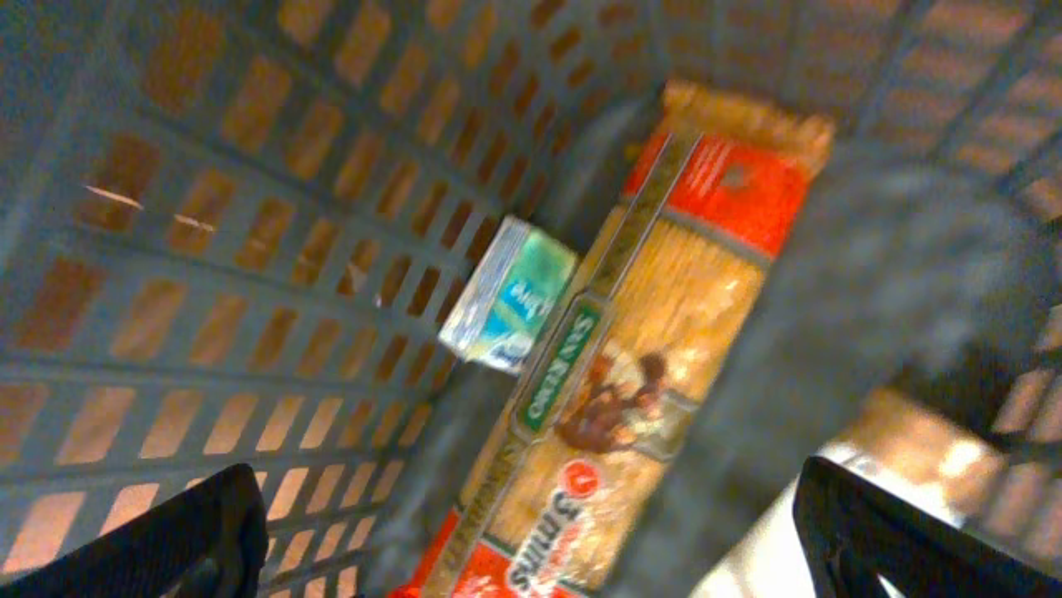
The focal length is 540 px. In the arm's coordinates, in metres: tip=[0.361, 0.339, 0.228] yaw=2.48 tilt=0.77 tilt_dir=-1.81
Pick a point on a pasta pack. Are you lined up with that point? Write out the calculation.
Pasta pack: pixel (584, 442)
Where the gripper would land if lowered straight down: (667, 450)
Gap right in the image ≈ -0.037 m
Gap up in the image ≈ 0.004 m
Image right, in the arm's axes = (cos(yaw), sin(yaw)) = (cos(2.48), sin(2.48)) = (-0.789, 0.614)
Image up, in the arm's axes = (-sin(yaw), cos(yaw)) = (-0.614, -0.789)
Move = gap right * image right + gap up * image up = -0.037 * (-0.789, 0.614) + 0.004 * (-0.614, -0.789) = (0.027, -0.026) m
Target = tip + move = (0.361, 0.339) + (0.027, -0.026) = (0.388, 0.313) m
Distance to move = sqrt(0.027^2 + (-0.026)^2) = 0.037 m
Lined up (within 0.02 m)? 0.037 >= 0.02, so no
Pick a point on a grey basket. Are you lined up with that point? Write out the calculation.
Grey basket: pixel (263, 191)
Where the gripper would land if lowered straight down: (667, 450)
Gap right in the image ≈ -0.108 m
Gap up in the image ≈ 0.087 m
Image right, in the arm's axes = (cos(yaw), sin(yaw)) = (cos(2.48), sin(2.48)) = (-0.789, 0.614)
Image up, in the arm's axes = (-sin(yaw), cos(yaw)) = (-0.614, -0.789)
Move = gap right * image right + gap up * image up = -0.108 * (-0.789, 0.614) + 0.087 * (-0.614, -0.789) = (0.032, -0.135) m
Target = tip + move = (0.361, 0.339) + (0.032, -0.135) = (0.393, 0.204) m
Distance to move = sqrt(0.032^2 + (-0.135)^2) = 0.139 m
Lined up (within 0.02 m)? 0.139 >= 0.02, so no
